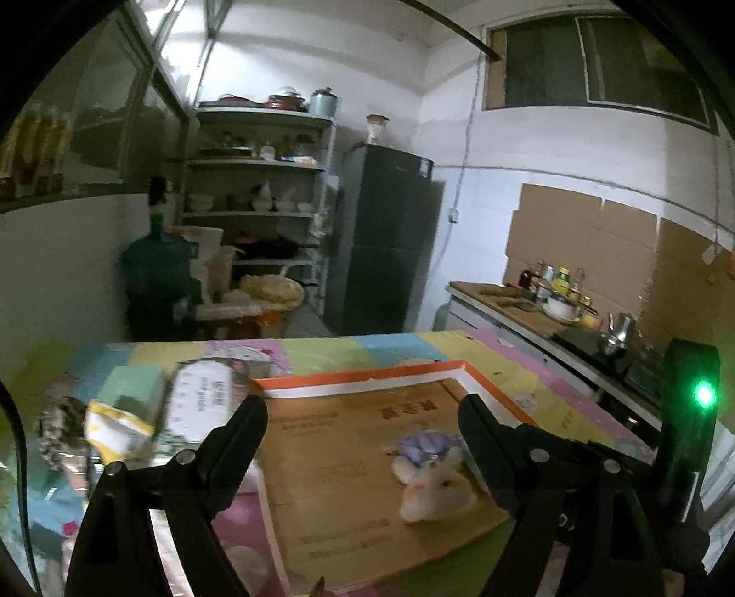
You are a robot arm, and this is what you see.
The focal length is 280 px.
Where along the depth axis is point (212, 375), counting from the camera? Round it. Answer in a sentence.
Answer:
From where the picture was taken, point (212, 375) is about 24 cm away.
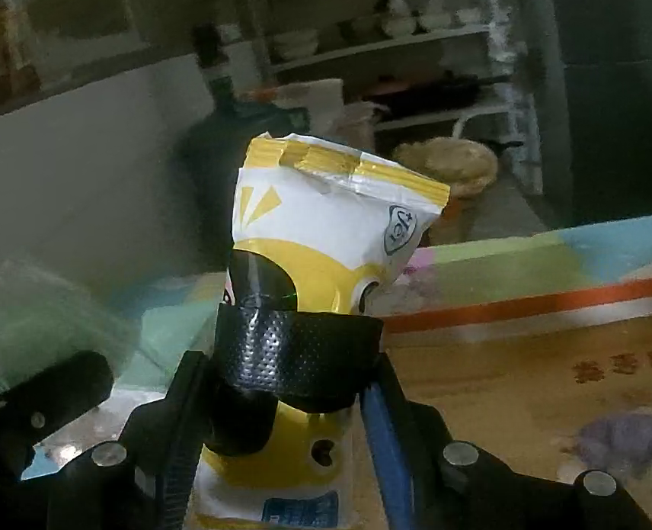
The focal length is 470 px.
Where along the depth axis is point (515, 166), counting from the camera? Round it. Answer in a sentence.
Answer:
From where the picture was taken, point (515, 166) is about 203 cm away.
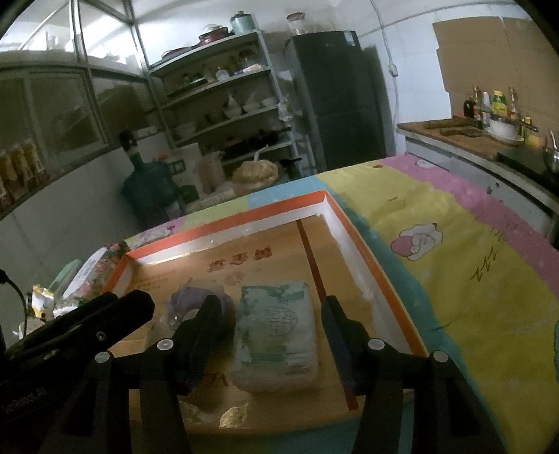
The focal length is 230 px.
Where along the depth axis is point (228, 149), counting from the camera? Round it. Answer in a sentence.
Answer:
From where the picture was taken, point (228, 149) is about 186 cm away.
